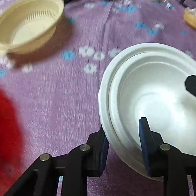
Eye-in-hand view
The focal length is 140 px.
Checking: how far is the point at (150, 92) from my camera right now?
6.2 inches.
Does the point at (159, 6) appear closer to the camera than the purple flowered bench at (64, 96) in this picture? (yes/no)
No.
Say the depth of the point at (147, 91).
6.2 inches.
